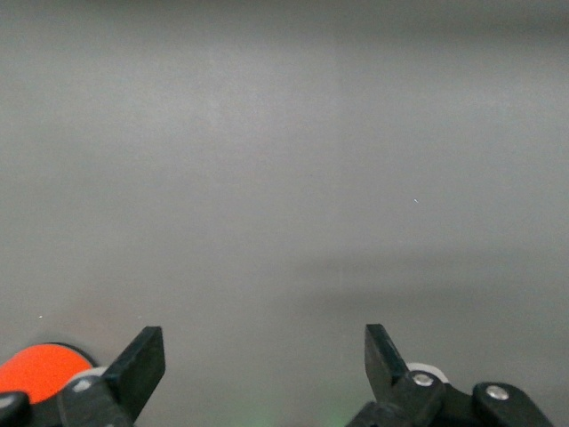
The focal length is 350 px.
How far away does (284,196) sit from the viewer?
605 millimetres

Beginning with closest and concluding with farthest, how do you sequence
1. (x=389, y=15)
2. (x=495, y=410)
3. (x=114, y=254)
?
1. (x=495, y=410)
2. (x=389, y=15)
3. (x=114, y=254)

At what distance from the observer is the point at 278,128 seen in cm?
58.9

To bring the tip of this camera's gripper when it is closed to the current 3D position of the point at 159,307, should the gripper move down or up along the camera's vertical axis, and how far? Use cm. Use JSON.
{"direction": "down", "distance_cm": 10.3}

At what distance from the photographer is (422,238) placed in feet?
2.031

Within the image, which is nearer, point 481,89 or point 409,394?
point 409,394

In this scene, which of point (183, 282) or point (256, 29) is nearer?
point (256, 29)

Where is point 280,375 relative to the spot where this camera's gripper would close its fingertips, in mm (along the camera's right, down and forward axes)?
(-3, 239, 489)

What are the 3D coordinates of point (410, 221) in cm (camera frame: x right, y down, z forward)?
(22.0, 0.8, 61.5)

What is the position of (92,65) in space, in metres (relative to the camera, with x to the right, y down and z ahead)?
(-0.327, -0.255, 0.572)

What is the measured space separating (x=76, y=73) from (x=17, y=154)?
175mm

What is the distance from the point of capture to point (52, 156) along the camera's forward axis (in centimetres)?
59.2

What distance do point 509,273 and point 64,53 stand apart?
0.870 metres

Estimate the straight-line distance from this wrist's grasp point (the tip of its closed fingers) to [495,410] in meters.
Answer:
0.099

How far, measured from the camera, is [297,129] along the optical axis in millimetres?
590

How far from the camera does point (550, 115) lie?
591 millimetres

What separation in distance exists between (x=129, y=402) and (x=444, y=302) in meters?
0.625

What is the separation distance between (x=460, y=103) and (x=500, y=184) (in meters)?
0.161

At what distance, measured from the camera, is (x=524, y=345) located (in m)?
0.649

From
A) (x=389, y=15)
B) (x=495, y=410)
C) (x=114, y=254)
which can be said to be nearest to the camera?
(x=495, y=410)

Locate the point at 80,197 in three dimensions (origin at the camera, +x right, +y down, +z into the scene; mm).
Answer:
(-364, -34, 603)

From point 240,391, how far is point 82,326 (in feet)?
1.053

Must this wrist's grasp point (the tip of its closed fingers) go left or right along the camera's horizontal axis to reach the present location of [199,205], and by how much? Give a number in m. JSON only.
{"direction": "left", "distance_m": 0.144}

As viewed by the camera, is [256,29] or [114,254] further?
[114,254]

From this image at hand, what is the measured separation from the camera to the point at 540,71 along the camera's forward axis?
0.580m

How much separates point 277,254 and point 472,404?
0.526 m

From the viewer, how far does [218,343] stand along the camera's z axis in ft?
2.109
